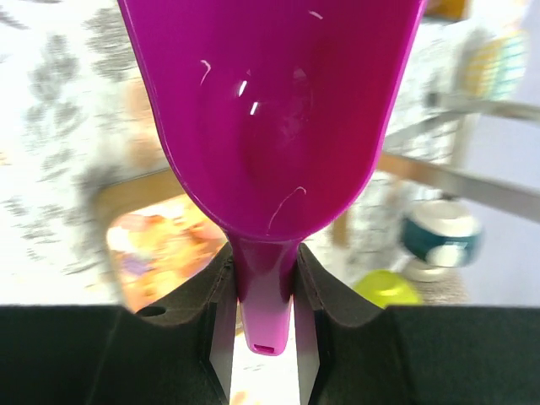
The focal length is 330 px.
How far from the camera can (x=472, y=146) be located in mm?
653

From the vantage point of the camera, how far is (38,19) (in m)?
0.209

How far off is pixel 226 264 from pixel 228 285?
1.6cm

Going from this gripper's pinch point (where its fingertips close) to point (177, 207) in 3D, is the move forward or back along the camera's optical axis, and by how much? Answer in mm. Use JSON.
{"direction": "forward", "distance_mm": 158}

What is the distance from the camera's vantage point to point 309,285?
9.3cm

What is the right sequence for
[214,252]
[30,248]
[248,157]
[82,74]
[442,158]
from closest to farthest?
[248,157]
[82,74]
[30,248]
[214,252]
[442,158]

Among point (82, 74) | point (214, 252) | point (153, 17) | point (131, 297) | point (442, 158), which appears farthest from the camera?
point (442, 158)

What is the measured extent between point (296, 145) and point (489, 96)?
62.5 cm

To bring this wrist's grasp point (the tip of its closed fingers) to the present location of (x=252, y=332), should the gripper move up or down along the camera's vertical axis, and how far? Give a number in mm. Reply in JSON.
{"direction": "down", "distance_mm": 38}

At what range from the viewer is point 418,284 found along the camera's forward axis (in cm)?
51.7

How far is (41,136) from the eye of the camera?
232 millimetres

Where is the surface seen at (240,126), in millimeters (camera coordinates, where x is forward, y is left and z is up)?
(91, 8, 22)

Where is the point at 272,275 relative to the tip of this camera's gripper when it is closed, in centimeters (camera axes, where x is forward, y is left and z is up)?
(-3.1, -0.2, -0.6)

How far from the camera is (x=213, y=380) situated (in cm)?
7.4

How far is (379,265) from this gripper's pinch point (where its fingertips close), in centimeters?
50.3

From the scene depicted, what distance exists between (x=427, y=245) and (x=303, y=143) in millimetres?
439

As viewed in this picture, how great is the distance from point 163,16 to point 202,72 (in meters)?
0.015

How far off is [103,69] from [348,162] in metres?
0.226

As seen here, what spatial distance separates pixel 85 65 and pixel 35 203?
4.26 inches

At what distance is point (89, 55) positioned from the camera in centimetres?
23.2

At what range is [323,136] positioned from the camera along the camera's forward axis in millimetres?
88

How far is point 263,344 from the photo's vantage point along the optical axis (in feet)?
0.523

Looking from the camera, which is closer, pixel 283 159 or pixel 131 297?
pixel 283 159

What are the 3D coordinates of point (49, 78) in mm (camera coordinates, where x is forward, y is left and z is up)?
(223, 150, 87)

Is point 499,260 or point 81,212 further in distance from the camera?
point 499,260

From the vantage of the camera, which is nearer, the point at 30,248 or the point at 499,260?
the point at 30,248

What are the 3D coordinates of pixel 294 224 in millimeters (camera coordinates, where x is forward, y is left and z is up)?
(99, -7, -5)
